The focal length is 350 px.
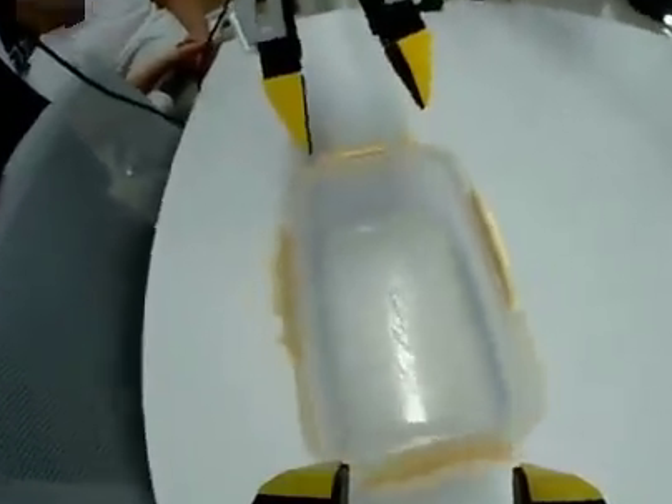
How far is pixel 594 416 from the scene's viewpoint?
16.1 cm

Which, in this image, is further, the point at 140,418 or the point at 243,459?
the point at 140,418

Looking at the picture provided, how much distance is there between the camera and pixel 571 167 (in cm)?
26.3

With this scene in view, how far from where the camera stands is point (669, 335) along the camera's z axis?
171 mm

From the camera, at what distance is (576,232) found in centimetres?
23.0

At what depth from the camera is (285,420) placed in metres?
0.208

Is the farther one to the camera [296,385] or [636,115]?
[636,115]

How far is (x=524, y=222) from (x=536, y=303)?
0.069 metres

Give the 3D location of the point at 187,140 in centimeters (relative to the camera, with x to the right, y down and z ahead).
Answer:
(-18.6, -13.9, 39.0)

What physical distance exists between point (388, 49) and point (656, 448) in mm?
315

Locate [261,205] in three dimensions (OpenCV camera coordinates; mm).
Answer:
(-65, -41, 302)

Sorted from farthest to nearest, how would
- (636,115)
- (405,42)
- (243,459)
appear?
(636,115) > (243,459) > (405,42)

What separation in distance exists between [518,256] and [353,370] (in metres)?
0.142

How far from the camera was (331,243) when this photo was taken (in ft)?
0.873

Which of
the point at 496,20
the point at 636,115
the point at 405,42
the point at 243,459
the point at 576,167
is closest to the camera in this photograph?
the point at 405,42

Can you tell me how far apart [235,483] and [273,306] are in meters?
0.127

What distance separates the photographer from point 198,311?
26.3cm

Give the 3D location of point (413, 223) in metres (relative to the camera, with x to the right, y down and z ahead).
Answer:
(0.057, -0.022, 0.260)

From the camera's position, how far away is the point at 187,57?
2.223ft

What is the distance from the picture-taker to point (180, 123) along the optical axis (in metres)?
0.410

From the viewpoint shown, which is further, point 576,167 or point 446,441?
point 576,167

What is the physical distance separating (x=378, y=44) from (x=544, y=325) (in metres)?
0.413
